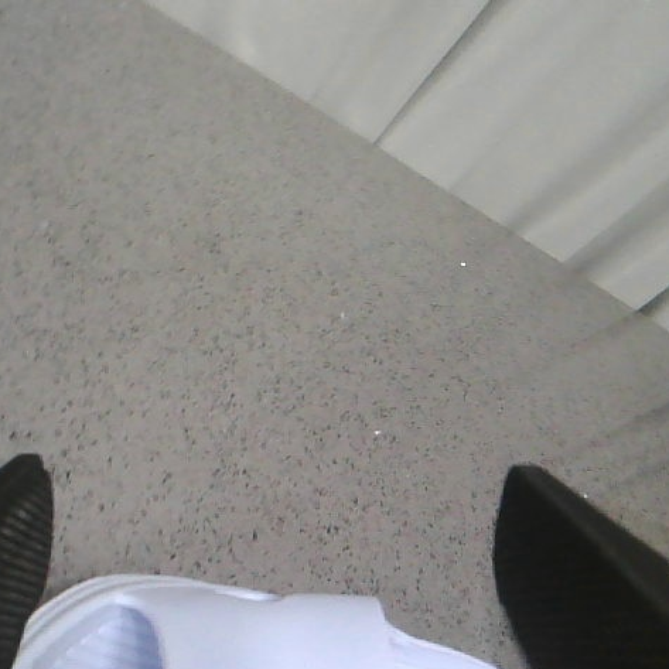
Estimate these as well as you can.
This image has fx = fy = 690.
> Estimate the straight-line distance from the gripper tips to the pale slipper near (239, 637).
About 0.125m straight-line.
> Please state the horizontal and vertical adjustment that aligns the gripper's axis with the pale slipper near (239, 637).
Move the gripper 0.012m to the left and 0.101m down.
